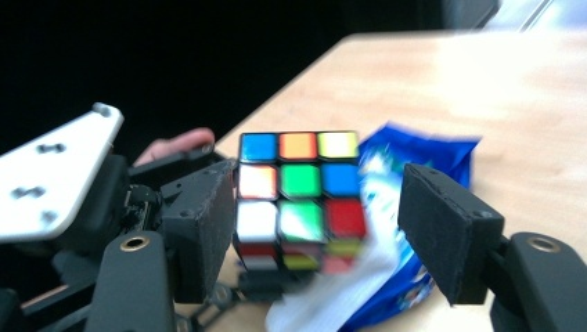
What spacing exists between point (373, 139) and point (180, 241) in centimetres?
27.3

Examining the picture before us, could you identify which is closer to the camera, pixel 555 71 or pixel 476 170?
pixel 476 170

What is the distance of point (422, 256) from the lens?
0.088 meters

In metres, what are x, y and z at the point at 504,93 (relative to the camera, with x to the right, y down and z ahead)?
(0.234, -0.081, 0.328)

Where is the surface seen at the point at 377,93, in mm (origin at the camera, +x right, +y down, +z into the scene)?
(120, -104, 424)

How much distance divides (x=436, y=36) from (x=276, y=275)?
0.474 metres

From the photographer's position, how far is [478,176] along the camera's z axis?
0.872 feet

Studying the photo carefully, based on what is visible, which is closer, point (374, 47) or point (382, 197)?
point (382, 197)

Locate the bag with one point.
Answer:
(421,158)

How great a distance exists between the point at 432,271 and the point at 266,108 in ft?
1.536

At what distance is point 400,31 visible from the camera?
1.351 meters

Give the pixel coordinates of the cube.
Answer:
(301,198)

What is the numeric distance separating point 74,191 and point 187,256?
7.1 centimetres

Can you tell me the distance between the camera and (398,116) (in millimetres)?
369

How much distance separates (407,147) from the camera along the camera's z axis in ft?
0.958

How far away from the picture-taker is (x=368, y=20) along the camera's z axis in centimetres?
137.8

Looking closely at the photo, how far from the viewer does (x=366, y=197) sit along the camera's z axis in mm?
257

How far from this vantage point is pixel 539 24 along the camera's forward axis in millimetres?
1545

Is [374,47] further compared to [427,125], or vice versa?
[374,47]
